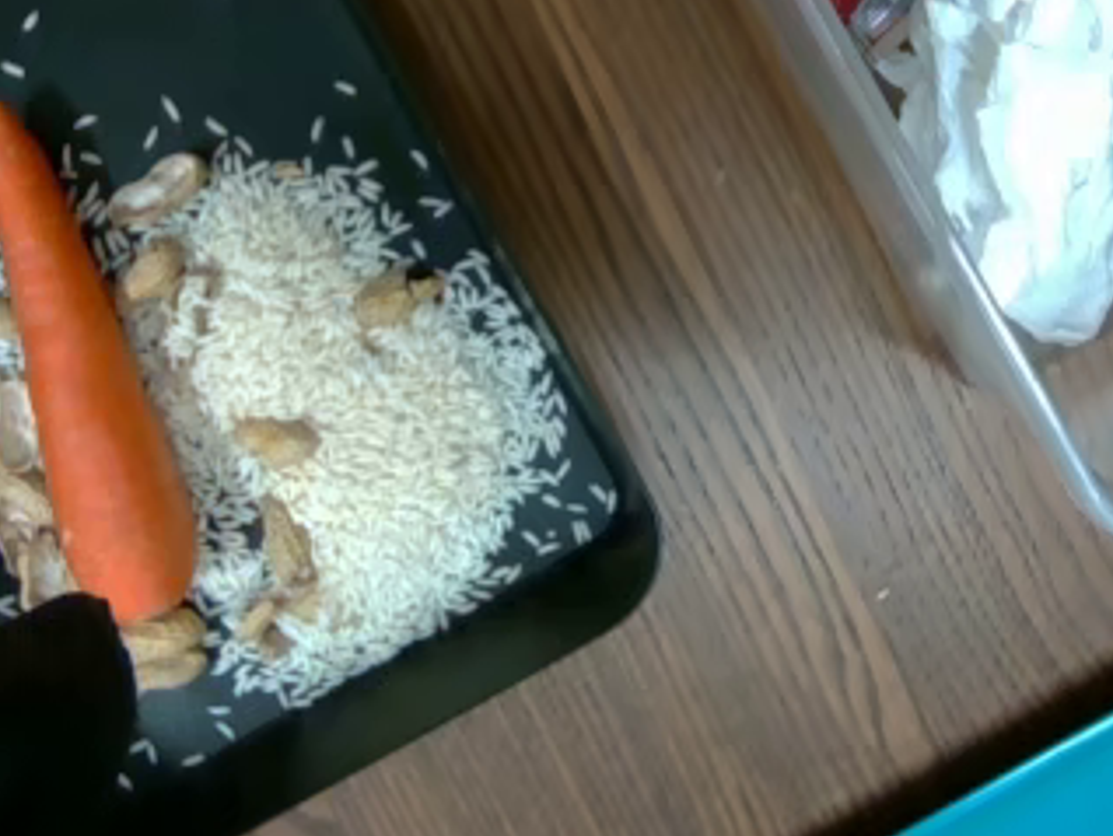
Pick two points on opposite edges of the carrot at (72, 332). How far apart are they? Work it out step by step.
Actual size: about 13.4 cm
Edges: (8, 107), (153, 615)
Size in the image = sqrt((153 - 8)^2 + (615 - 107)^2) = 528 px
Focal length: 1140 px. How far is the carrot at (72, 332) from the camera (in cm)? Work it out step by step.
Depth = focal length * actual size / size in the image = 1140 * 13.4 / 528 = 28.9 cm
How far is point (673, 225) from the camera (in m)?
0.31
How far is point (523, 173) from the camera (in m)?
0.31
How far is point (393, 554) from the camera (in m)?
0.31
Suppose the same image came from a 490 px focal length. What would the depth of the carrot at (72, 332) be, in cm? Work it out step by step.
Depth = focal length * actual size / size in the image = 490 * 13.4 / 528 = 12.4 cm
